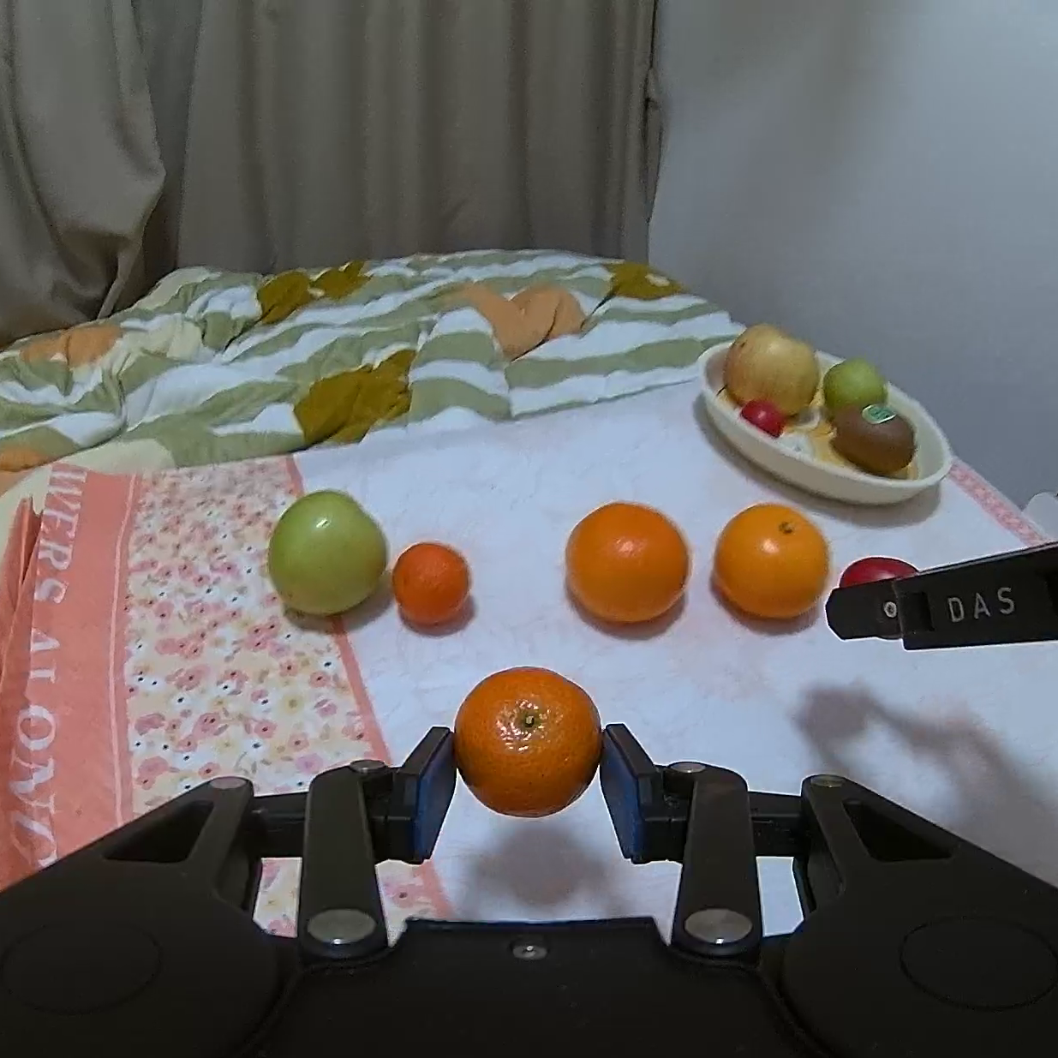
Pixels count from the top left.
1. Starting from the centre of the picture, which direction leads away from the small red tomato located at [759, 411], left or right?
left
2. In a depth visualization where nearer surfaces are drawn brighter, which would appear darker, the green apple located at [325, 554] or the green fruit located at [854, 380]?
the green fruit
3. A lid slides in horizontally and hides the green apple only after hiding the green fruit located at [854, 380]. From which side of the image does it enter: left or right?
right
4. To slide the small red tomato located at [759, 411] horizontally in the image until it touches the green apple, which way does the small red tomato located at [759, 411] move, right or left?
left
5. Imagine walking toward the camera from a point far beyond both objects along its line of sight. Which would you reach second, the small red tomato located at [759, 411] or the green apple?
the green apple
